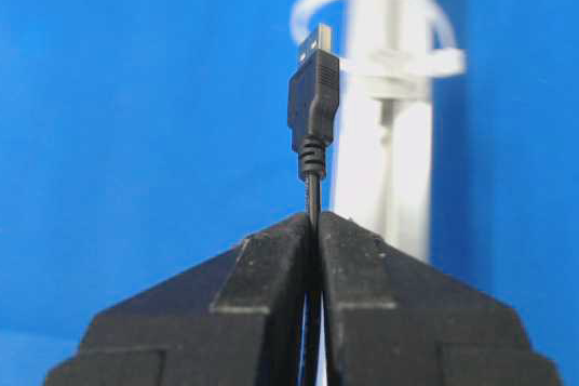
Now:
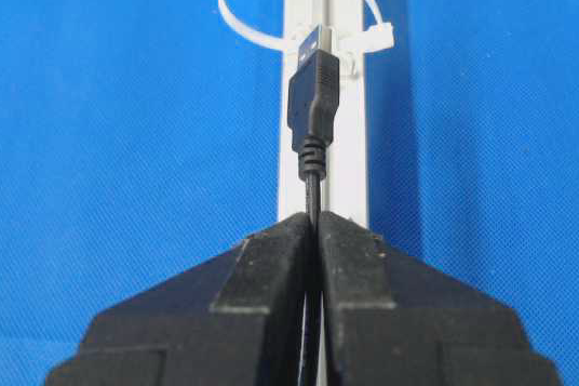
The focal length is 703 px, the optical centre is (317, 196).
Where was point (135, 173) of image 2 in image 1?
[194, 184]
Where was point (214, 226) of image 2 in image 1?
hidden
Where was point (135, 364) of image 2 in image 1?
on the gripper
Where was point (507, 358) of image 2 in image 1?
on the gripper
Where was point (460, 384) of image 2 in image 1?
on the gripper
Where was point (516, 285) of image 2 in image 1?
[567, 312]
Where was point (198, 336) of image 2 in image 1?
on the gripper
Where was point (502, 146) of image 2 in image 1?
[556, 172]
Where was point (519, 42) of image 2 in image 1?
[574, 68]
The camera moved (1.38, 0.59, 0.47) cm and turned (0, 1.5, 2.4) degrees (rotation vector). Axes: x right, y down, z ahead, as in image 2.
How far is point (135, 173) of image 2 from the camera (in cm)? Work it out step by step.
Same point in image 1: (194, 184)
Lens distortion: small
Without the rotation = (194, 184) rotated by (0, -1.5, -2.4) degrees = (175, 190)
Disparity in x = 175 - 135 = 40 px
Pixels from centre = 175 - 317 = -142 px
Depth = (focal length · move right - pixels from centre · move ahead) / disparity = (703 · 1.38 - (-142) · 0.47) / 40 = (970.14 - (-66.74)) / 40 = 1036.88 / 40 = 25.9 cm
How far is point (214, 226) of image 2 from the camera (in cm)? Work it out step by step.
Same point in image 1: hidden, so can't triangulate
Depth by eye ≈ 24.8 cm
